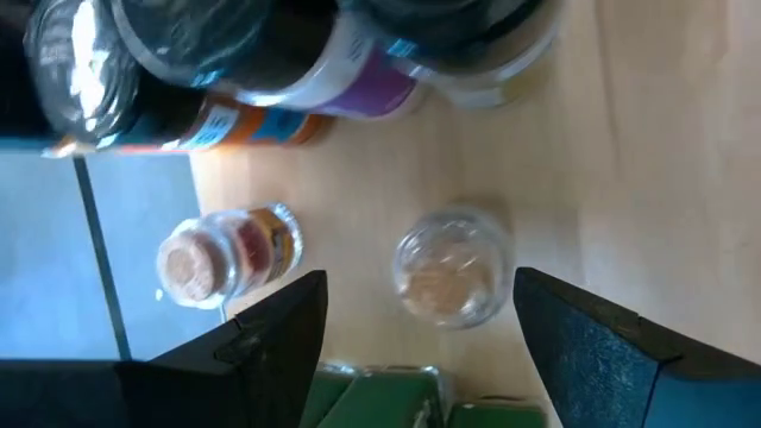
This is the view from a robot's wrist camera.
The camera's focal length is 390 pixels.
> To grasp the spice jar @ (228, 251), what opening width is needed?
The width of the spice jar @ (228, 251) is 1.5 in.
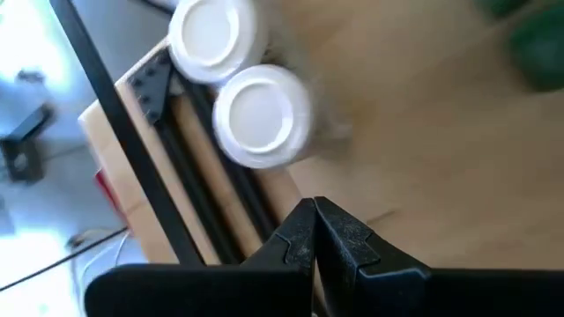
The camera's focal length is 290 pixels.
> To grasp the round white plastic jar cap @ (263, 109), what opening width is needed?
The width of the round white plastic jar cap @ (263, 109) is 1.8 in.
